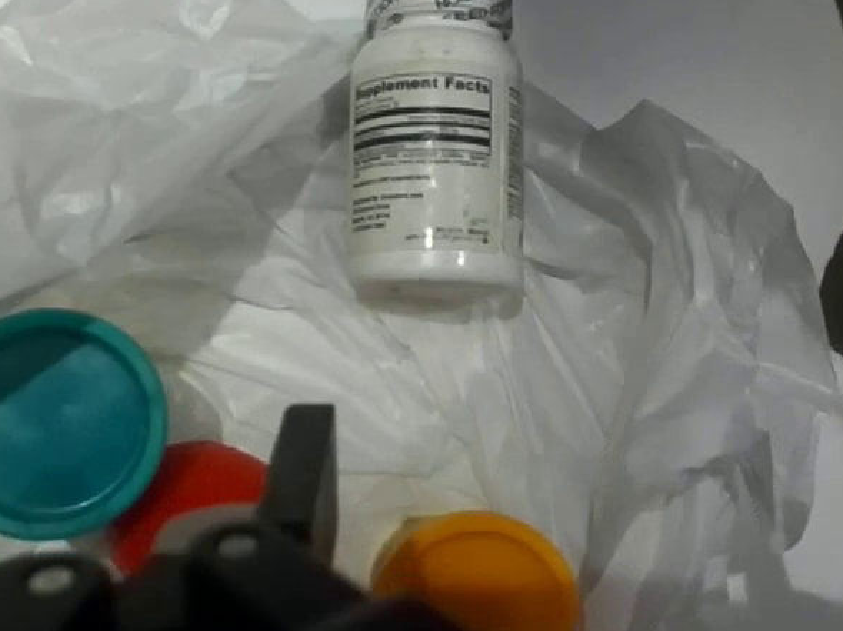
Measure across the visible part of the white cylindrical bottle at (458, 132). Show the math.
Real span ≈ 4.4 cm
Edge pixels: (348, 131), (524, 133)
Span in the image = √((524 − 348)² + (133 − 131)²) = 176 px
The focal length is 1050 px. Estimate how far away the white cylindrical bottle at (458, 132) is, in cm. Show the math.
Depth = focal length × real span ÷ span in the image = 1050 × 4.4 ÷ 176 = 26.2 cm
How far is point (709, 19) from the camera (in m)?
0.328
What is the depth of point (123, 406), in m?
0.236
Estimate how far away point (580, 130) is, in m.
0.305
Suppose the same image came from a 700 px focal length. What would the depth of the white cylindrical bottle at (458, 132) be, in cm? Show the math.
Depth = focal length × real span ÷ span in the image = 700 × 4.4 ÷ 176 = 17.5 cm
